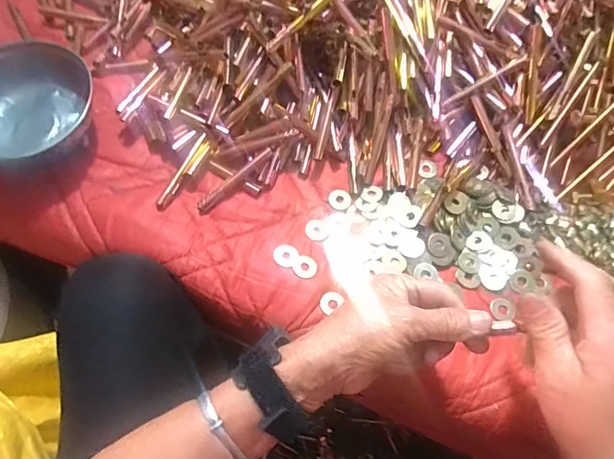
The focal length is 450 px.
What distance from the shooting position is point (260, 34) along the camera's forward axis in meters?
0.454

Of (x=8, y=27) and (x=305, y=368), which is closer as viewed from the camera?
(x=305, y=368)

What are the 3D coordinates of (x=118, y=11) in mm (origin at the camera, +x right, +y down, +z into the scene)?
(-212, -244, 514)

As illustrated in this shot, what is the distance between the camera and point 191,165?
45.0 cm

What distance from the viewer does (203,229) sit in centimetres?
43.0

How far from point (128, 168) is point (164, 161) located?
0.119 feet

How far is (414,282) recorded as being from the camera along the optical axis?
1.076 ft

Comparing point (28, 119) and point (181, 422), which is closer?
point (181, 422)

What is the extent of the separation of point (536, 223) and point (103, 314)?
0.401 metres

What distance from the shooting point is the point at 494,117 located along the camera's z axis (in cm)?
48.4

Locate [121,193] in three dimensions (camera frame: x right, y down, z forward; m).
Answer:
(-0.183, -0.035, 0.440)

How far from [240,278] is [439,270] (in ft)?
0.604

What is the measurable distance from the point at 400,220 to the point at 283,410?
224mm

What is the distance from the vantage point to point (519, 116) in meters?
0.479

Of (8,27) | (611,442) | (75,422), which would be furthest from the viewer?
(8,27)

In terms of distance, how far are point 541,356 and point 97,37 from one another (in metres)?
0.540

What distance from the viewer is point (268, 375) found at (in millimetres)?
292

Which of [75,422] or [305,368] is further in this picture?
[75,422]

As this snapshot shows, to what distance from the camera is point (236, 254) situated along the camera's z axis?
419 mm

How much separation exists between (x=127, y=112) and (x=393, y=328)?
1.102 ft

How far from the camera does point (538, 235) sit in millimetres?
439

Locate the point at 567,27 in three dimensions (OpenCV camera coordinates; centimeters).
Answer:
(25.3, -19.6, 46.8)

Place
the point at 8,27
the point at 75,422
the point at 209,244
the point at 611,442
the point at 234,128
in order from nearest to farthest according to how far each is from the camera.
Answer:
the point at 611,442 → the point at 75,422 → the point at 209,244 → the point at 234,128 → the point at 8,27
